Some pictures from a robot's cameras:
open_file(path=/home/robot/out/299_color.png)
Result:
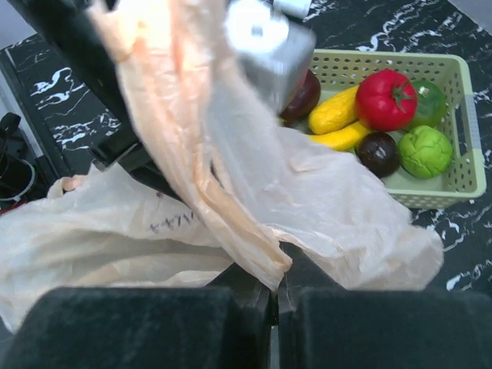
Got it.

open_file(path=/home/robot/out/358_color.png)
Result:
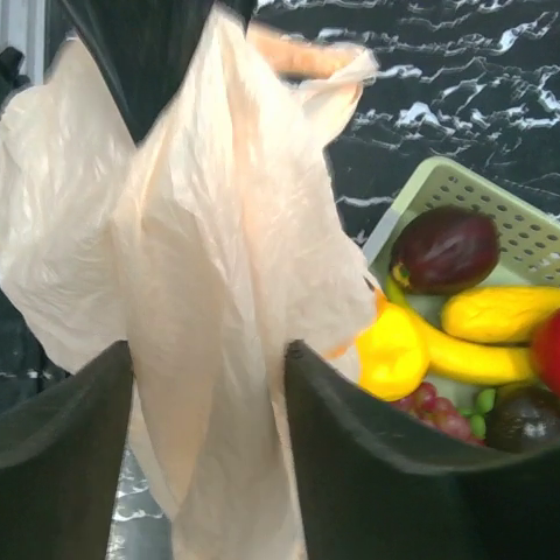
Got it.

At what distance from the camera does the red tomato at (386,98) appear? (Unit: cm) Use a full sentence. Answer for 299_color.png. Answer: The estimated depth of the red tomato at (386,98) from the camera is 42 centimeters.
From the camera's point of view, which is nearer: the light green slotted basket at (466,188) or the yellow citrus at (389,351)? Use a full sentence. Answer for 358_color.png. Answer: The light green slotted basket at (466,188) and the yellow citrus at (389,351) differ in depth, and the closer of them is the yellow citrus.
